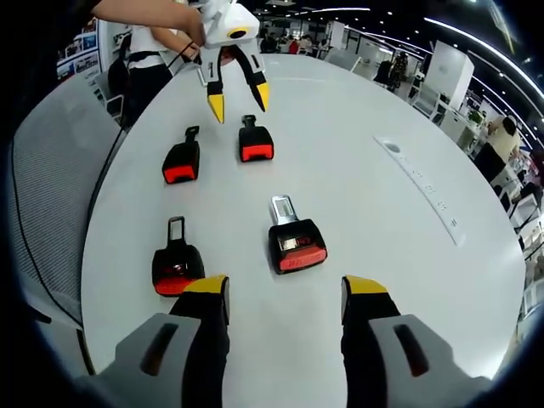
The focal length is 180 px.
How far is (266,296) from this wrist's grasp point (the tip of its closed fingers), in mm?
39

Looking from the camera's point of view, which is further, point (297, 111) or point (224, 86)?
point (224, 86)

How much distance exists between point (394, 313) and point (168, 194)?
26.3cm

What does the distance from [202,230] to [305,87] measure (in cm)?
56.4

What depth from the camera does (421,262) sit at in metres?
0.177

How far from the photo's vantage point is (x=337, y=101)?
46.9 centimetres

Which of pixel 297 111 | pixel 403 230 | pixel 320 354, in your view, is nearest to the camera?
pixel 320 354

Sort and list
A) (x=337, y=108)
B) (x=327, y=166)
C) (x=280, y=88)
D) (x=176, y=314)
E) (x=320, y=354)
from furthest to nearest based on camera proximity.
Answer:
(x=280, y=88)
(x=337, y=108)
(x=327, y=166)
(x=320, y=354)
(x=176, y=314)

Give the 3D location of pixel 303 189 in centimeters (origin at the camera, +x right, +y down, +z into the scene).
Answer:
(3.4, -1.8, 23.7)

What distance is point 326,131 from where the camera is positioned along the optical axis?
341mm

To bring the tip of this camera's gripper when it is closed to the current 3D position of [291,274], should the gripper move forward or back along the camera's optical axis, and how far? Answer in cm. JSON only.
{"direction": "forward", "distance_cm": 4.1}

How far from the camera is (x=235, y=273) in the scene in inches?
6.37

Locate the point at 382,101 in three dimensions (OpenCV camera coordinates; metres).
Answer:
(0.421, -0.408, 0.558)

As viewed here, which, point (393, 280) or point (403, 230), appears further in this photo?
point (403, 230)

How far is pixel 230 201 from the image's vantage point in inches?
8.50

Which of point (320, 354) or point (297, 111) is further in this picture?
point (297, 111)

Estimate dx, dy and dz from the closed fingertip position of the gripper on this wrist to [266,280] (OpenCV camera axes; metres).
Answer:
(-0.015, 0.012, 0.036)

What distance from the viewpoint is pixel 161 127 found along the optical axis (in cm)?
32.7

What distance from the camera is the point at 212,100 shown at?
0.218 metres

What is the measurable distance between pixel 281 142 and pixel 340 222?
0.172 metres

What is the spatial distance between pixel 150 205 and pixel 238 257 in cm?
14.3

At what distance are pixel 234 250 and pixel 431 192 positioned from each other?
37.3 centimetres

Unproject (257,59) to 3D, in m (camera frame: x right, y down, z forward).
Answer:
(-0.031, -0.210, 0.204)

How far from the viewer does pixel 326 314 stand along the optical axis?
0.467 ft

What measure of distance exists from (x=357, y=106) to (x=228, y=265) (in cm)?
55.9

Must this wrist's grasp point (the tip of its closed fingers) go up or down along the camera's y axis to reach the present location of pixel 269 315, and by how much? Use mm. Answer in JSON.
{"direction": "down", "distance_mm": 40}

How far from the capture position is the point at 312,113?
15.30 inches
